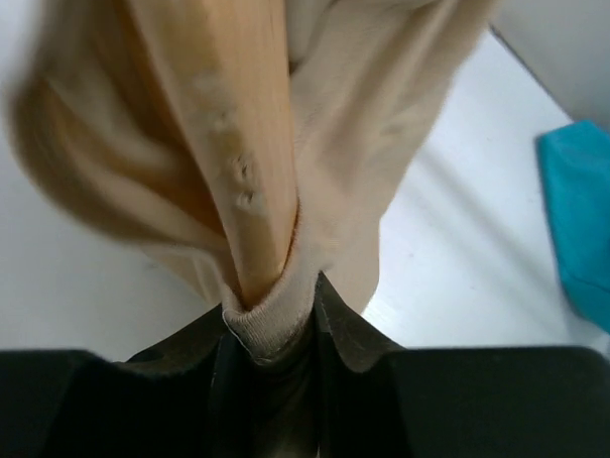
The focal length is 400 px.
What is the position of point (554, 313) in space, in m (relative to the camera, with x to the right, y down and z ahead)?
(0.293, 0.099, 0.467)

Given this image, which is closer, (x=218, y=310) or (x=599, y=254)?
(x=218, y=310)

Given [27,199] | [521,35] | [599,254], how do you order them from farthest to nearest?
1. [521,35]
2. [599,254]
3. [27,199]

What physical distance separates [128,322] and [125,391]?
280mm

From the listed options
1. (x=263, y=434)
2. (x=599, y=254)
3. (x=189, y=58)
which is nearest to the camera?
(x=189, y=58)

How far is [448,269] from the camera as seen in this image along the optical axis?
0.421 m

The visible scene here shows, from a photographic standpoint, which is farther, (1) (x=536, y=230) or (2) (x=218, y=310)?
(1) (x=536, y=230)

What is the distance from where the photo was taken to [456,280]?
0.422 m

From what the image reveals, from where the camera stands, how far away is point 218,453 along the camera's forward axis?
0.236 feet

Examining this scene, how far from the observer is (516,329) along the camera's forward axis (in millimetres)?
440

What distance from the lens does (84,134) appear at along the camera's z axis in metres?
0.140

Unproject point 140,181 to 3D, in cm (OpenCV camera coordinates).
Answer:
(-5.7, -1.6, 13.6)

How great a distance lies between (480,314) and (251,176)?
394 millimetres

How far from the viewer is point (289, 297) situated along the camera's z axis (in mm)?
109

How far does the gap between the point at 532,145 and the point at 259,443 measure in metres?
0.539

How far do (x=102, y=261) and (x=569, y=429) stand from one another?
31.7 cm

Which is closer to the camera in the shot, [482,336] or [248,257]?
[248,257]

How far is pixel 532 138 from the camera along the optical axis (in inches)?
20.65

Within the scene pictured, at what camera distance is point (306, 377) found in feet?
0.386

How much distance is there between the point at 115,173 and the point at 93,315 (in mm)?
191

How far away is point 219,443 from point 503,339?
0.432 m

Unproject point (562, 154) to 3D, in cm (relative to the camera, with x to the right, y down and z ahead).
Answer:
(33.3, -9.6, 51.5)

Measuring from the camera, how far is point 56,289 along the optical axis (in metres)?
0.281
